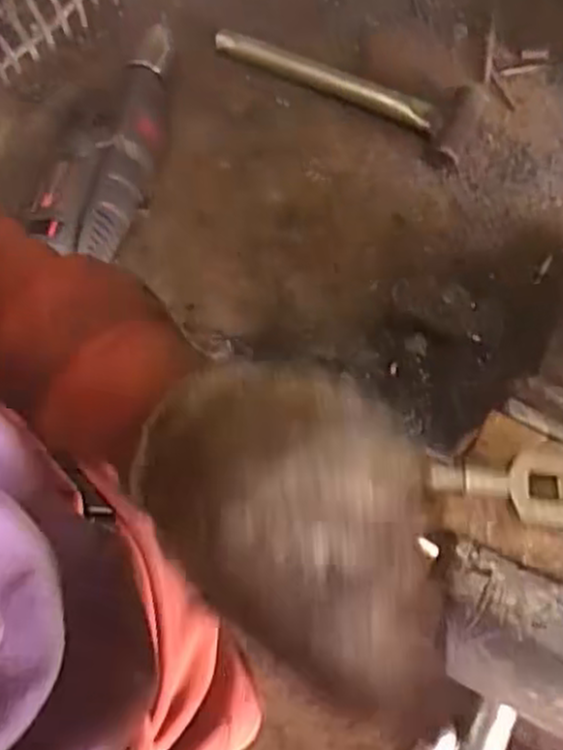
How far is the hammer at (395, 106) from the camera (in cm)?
66.4
